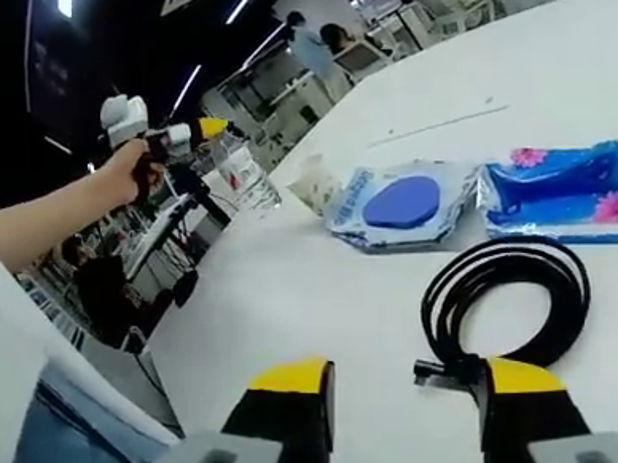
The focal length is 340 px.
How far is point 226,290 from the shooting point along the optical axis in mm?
595

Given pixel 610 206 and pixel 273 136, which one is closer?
pixel 610 206

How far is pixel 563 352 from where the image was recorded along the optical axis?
13.6cm

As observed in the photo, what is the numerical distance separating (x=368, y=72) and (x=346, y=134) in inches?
94.77

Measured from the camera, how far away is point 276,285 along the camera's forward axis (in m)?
0.47

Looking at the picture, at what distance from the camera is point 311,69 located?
359.2 centimetres

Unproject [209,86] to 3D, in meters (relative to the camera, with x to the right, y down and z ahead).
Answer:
(-1.808, -2.357, 5.149)

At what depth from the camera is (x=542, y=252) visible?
19.0cm

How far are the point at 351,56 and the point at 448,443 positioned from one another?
117.28 inches

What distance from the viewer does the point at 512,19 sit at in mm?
649

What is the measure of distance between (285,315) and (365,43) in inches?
105.63

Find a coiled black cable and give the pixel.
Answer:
(504, 299)

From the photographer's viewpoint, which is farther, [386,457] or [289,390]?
[386,457]

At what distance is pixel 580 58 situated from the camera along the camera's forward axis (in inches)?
12.45

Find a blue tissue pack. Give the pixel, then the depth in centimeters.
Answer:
(559, 190), 20.6 centimeters

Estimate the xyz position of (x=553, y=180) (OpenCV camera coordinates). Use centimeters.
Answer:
(18.7, -3.9, 20.7)

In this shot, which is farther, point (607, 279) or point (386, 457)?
point (386, 457)

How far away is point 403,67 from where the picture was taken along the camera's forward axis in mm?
932

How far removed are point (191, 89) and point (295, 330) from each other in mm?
5746

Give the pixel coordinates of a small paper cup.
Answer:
(311, 180)
